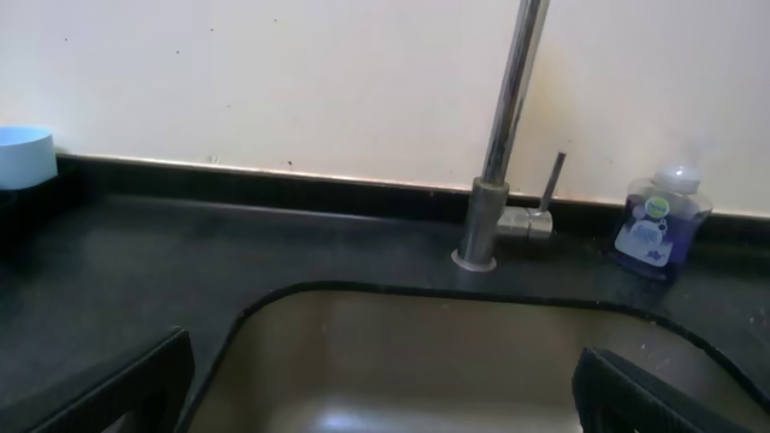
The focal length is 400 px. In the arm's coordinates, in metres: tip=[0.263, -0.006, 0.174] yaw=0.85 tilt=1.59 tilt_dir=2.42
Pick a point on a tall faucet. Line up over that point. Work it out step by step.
Tall faucet: at (493, 218)
Where the gripper would land: below the image
Error right in the image ≈ 0.112 m
Error up in the image ≈ 0.283 m
Image right, in the arm's axes = (cos(yaw), sin(yaw)) = (cos(0.85), sin(0.85)) = (0.660, 0.751)
Image up, in the arm's axes = (-sin(yaw), cos(yaw)) = (-0.751, 0.660)
Move = error right × image right + error up × image up = 0.112 × (0.660, 0.751) + 0.283 × (-0.751, 0.660) = (-0.139, 0.271) m
Target = tip + move = (0.263, -0.006) + (-0.139, 0.271) = (0.124, 0.265) m
Distance to move = √((-0.139)² + 0.271²) = 0.305 m
Lined up to begin with (within 0.02 m)? 0.305 ≥ 0.02, so no
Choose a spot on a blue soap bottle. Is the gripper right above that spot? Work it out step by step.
Blue soap bottle: at (667, 211)
Where the gripper would land: below the image
Error right in the image ≈ 0.308 m
Error up in the image ≈ 0.313 m
Image right, in the arm's axes = (cos(yaw), sin(yaw)) = (cos(0.85), sin(0.85)) = (0.660, 0.751)
Image up, in the arm's axes = (-sin(yaw), cos(yaw)) = (-0.751, 0.660)
Move = error right × image right + error up × image up = 0.308 × (0.660, 0.751) + 0.313 × (-0.751, 0.660) = (-0.032, 0.438) m
Target = tip + move = (0.263, -0.006) + (-0.032, 0.438) = (0.231, 0.432) m
Distance to move = √((-0.032)² + 0.438²) = 0.439 m
Lined up (within 0.02 m)? 0.439 ≥ 0.02, so no
